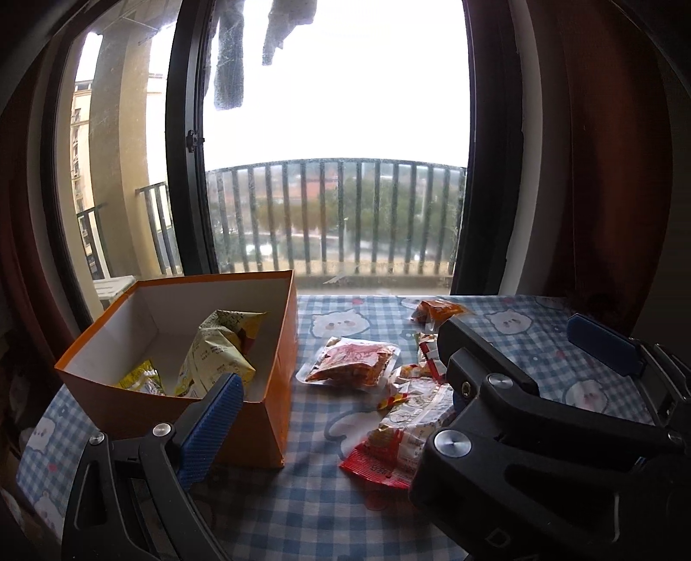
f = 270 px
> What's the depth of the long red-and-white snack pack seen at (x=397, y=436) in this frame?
The camera is 22 cm from the long red-and-white snack pack seen at (x=397, y=436).
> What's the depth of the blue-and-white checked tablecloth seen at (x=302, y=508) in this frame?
The camera is 19 cm from the blue-and-white checked tablecloth seen at (x=302, y=508).
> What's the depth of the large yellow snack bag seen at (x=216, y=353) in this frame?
The camera is 24 cm from the large yellow snack bag seen at (x=216, y=353).
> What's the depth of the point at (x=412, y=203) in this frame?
The camera is 67 cm from the point at (x=412, y=203).
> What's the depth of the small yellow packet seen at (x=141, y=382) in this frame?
The camera is 27 cm from the small yellow packet seen at (x=141, y=382).
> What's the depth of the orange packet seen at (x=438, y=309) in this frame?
The camera is 43 cm from the orange packet seen at (x=438, y=309).
